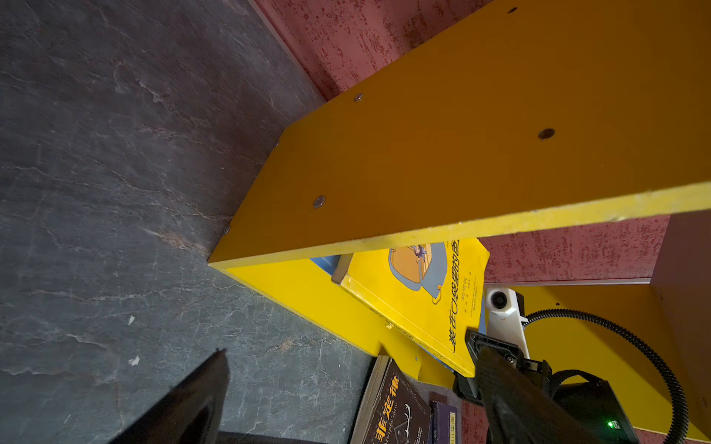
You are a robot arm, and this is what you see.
**If the camera faces along -z, as in OpenGL, which would have the smaller z coordinate, the black book at (393, 412) or the yellow book at (420, 284)?**
the black book

**After rotating the image 180 degrees, would the black book at (393, 412) be shown higher than the yellow book at (420, 284)?**
yes

**Consider two claims. First: the black book at (393, 412) is farther from the lens than the yellow book at (420, 284). Second: the yellow book at (420, 284) is farther from the lens than the black book at (393, 412). Which one is correct, the first claim or the second claim?**
the first claim

